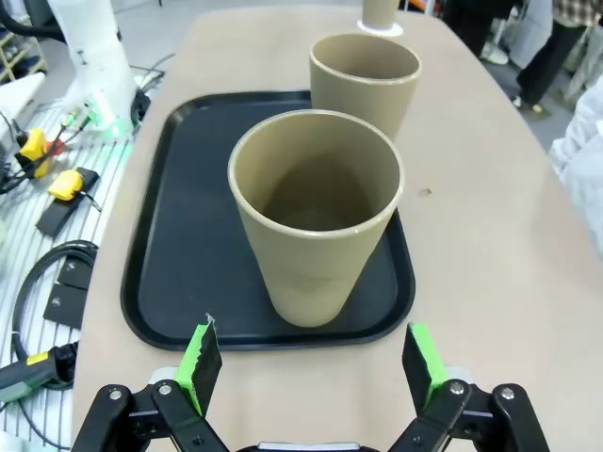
Prompt: Give me the range from the camera to the spot at (x=362, y=264). I need it in centimeters. Roughly is fine.
Response: Looking through the camera, the spot at (x=362, y=264) is about 19 cm away.

Prompt: what is distance of the spot at (x=422, y=431) to the camera
I need it in centimeters. Roughly is fine.
Response: The depth of the spot at (x=422, y=431) is 7 cm.

Prompt: Need depth of the spot at (x=243, y=332) from the camera. I need it in centimeters. Roughly is fine.
Response: The camera sees the spot at (x=243, y=332) at a depth of 27 cm.

Prompt: Work out how far the spot at (x=312, y=435) is from the camera's viewpoint. I need it in centimeters. Roughly is fine.
Response: The z-distance from the camera to the spot at (x=312, y=435) is 23 cm.

Prompt: Depth to the spot at (x=260, y=391), please. I need it in centimeters. Roughly is fine.
Response: The range from the camera to the spot at (x=260, y=391) is 25 cm.

Prompt: Camera distance of the spot at (x=156, y=22) (centimeters)? Roughly is fine.
Response: Looking through the camera, the spot at (x=156, y=22) is about 256 cm away.

